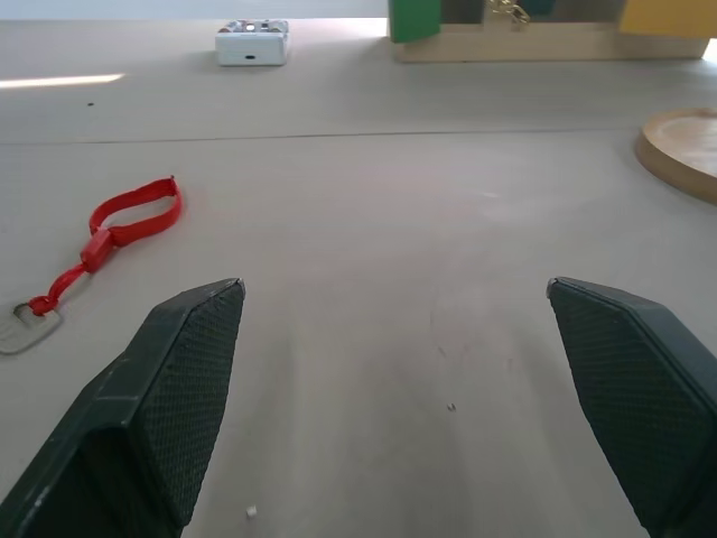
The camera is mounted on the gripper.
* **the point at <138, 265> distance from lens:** 0.173 m
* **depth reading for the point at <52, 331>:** 0.145 m
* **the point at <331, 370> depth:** 0.132 m
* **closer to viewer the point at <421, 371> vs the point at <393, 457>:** the point at <393, 457>
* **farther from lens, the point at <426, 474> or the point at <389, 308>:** the point at <389, 308>
